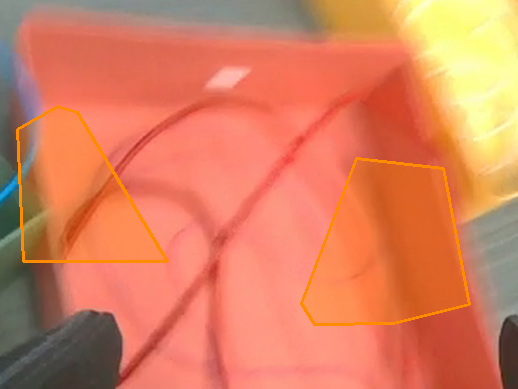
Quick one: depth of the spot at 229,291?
32.0 cm.
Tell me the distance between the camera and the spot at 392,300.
35.3 cm.
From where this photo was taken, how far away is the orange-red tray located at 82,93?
30.6 cm.
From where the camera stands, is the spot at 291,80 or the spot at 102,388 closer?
The spot at 102,388.
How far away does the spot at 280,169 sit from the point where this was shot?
35.8 cm.
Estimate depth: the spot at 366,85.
36.6 cm.
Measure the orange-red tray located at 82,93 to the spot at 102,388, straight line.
19.2 cm.
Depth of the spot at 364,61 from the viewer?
34.4 cm.
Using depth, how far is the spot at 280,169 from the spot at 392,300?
9.1 cm.
